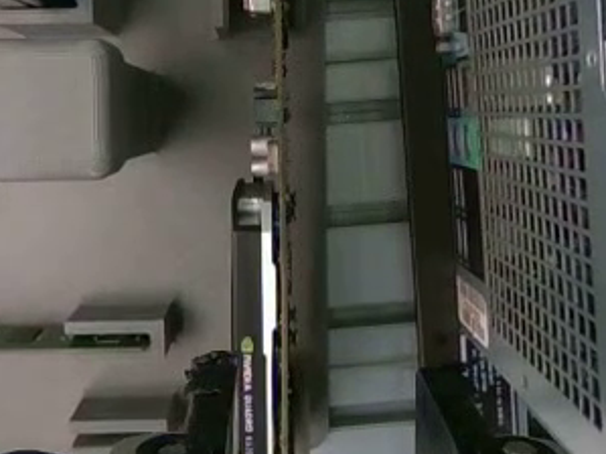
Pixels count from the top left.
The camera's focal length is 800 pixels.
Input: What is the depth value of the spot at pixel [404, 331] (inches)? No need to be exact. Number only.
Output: 13
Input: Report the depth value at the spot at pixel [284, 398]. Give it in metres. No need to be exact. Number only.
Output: 0.24
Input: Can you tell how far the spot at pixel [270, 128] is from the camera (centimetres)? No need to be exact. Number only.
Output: 23
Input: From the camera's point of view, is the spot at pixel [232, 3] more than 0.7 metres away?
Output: no
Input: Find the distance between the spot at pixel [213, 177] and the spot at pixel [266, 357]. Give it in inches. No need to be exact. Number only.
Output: 4
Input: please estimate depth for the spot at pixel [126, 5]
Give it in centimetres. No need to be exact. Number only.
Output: 29
